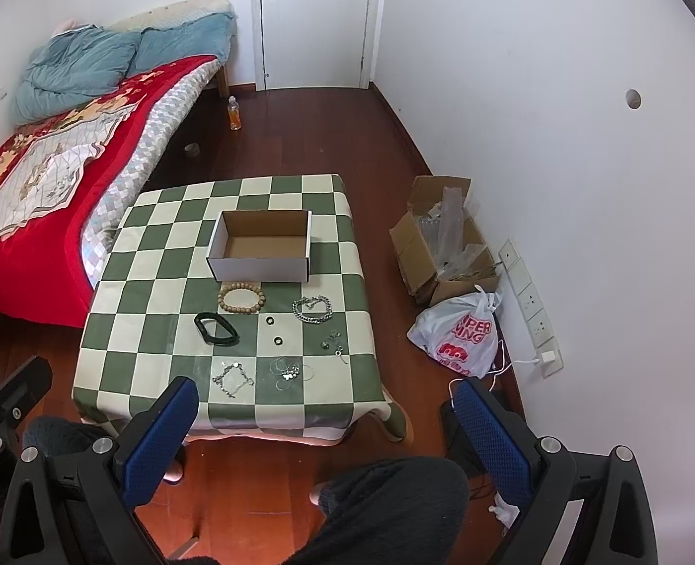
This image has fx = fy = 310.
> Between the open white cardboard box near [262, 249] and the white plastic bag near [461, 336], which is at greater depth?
The white plastic bag, it's more distant.
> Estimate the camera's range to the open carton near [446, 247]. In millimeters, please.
Somewhere near 1113 millimeters.
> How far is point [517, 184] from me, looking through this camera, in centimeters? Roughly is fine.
It's about 82 centimeters away.
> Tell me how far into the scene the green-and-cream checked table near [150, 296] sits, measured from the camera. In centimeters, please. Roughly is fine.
It's roughly 51 centimeters from the lens.
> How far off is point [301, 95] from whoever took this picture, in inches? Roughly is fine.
Roughly 83 inches.
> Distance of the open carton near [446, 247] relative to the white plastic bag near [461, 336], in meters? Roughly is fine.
~0.39 meters
